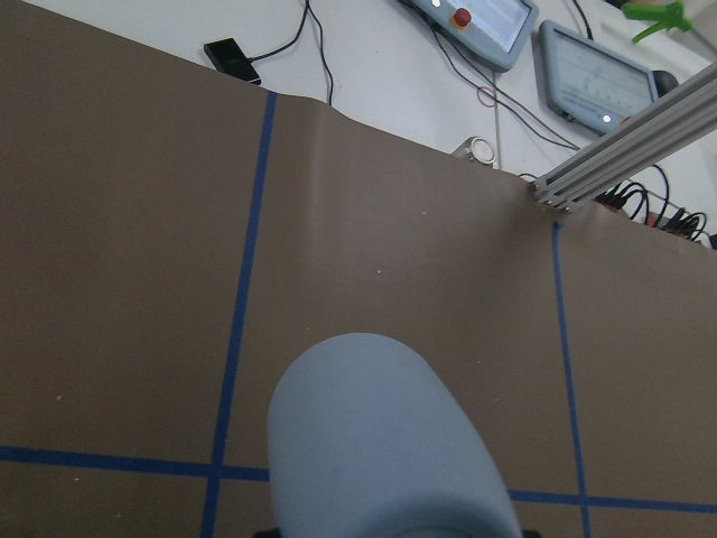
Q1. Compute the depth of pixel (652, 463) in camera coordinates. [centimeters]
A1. 63.4 centimeters from the camera.

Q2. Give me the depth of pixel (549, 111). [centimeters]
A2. Roughly 95.6 centimeters.

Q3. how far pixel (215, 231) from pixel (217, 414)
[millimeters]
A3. It comes to 169 millimeters.

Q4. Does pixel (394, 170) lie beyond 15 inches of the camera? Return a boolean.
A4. true

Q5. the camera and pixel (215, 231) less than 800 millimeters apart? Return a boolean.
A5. true

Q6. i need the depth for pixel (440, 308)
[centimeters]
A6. That's 57.6 centimeters.

